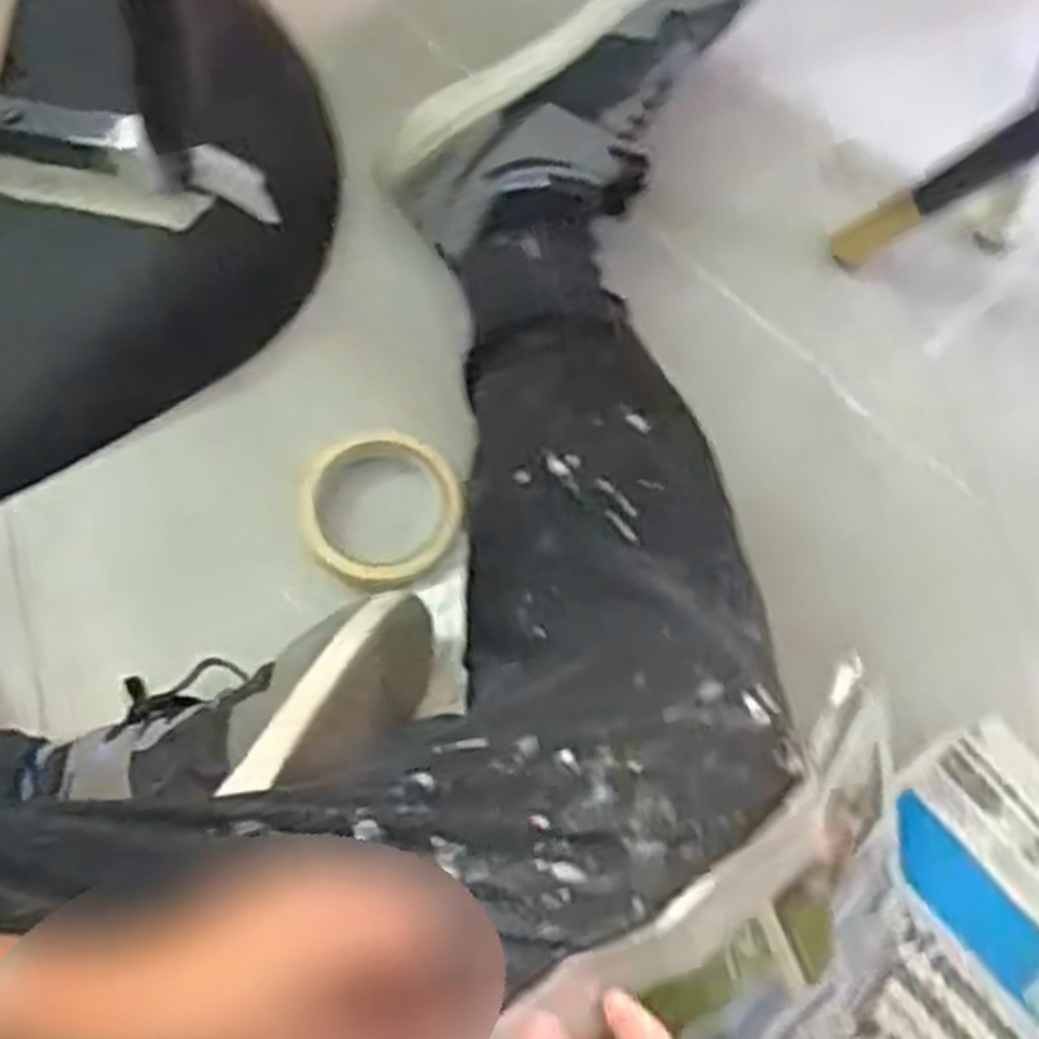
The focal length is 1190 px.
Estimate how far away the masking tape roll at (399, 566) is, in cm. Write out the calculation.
Edge pixels: (299, 510), (465, 510)
Physical size ≈ 10.0 cm
Size in pixels = 465 - 299 = 166 px
Distance = focal length * physical size / size in pixels = 1190 * 10.0 / 166 = 71.7 cm
